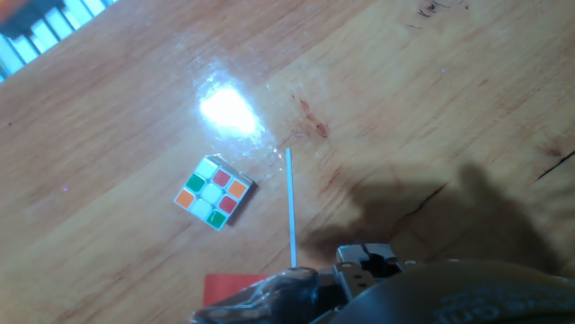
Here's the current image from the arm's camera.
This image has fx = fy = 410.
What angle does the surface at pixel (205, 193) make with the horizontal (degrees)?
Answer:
2
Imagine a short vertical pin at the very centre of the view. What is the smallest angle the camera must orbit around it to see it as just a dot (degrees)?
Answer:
2
